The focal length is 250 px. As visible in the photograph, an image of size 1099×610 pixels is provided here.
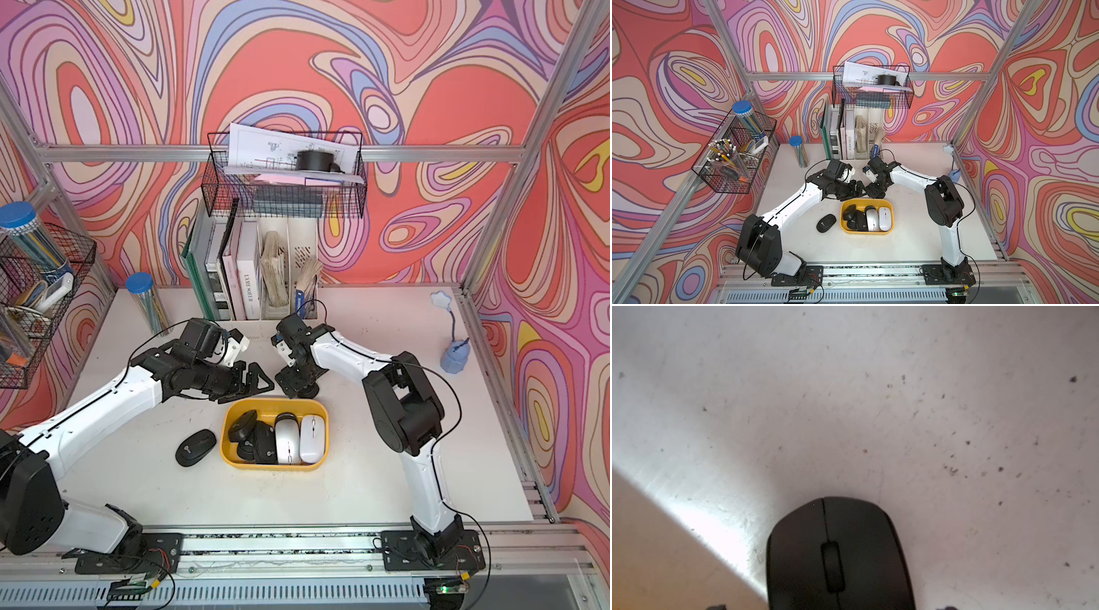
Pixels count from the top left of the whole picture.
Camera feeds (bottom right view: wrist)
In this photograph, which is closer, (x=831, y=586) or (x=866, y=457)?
(x=831, y=586)

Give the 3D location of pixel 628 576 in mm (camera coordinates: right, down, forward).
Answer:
(-108, 53, 104)

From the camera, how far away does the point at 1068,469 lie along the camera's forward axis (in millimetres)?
118

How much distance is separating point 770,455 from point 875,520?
5.2 cm

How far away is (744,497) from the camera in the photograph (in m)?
0.106

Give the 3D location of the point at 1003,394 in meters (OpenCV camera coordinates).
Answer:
(0.063, -0.024, 0.112)

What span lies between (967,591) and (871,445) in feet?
0.271

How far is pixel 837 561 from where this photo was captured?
88 millimetres

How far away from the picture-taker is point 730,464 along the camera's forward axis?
0.105 metres

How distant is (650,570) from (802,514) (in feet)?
0.276

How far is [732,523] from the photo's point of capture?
0.107 metres

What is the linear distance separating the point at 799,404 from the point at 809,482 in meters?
0.032

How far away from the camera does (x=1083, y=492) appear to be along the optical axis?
119 millimetres

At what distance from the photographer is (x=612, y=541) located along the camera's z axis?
0.102 m

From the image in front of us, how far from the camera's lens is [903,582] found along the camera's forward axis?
9.3cm

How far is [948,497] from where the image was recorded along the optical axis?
0.375ft

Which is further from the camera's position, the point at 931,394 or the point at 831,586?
the point at 931,394

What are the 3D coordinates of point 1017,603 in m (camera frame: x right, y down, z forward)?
(0.081, 0.068, 0.122)

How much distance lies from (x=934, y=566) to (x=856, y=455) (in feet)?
0.206

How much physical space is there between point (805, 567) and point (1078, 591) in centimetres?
13.6
